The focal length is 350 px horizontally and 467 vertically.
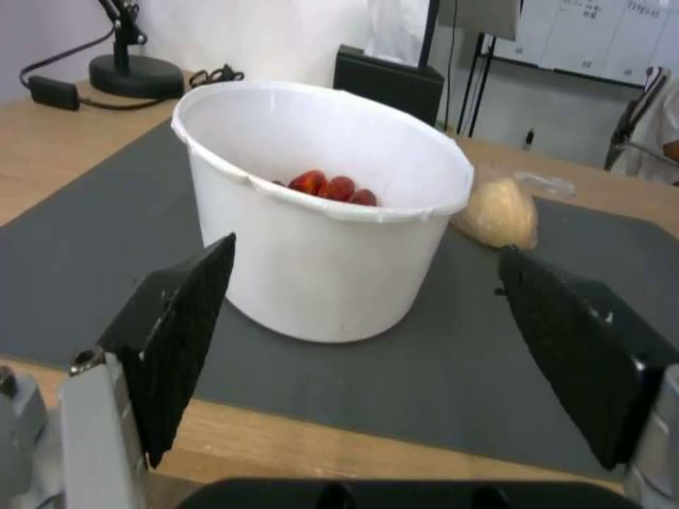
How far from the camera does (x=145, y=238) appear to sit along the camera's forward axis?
297mm

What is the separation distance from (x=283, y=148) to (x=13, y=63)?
0.76 meters

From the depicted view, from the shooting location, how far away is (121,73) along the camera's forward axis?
1.818 ft

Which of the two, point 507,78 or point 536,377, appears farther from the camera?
point 507,78

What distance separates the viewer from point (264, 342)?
0.782 ft

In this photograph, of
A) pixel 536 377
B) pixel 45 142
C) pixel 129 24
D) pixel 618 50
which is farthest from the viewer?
pixel 618 50

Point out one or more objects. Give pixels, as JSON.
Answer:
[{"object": "knotted clear bag", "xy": [497, 211]}]

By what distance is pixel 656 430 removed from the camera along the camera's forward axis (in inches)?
2.70

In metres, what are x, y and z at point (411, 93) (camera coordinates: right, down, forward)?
(0.133, -0.224, 0.629)

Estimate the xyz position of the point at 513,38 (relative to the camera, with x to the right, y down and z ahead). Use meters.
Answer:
(0.807, -0.755, 1.573)

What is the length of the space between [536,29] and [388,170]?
2.73 metres

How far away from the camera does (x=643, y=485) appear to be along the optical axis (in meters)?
0.07

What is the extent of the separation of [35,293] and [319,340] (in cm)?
19.8

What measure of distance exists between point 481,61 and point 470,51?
4.29 inches

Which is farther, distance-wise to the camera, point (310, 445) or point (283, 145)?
point (283, 145)

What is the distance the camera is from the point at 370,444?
0.20 m

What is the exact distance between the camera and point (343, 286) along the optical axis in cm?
21.6

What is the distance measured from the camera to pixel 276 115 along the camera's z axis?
1.177 ft
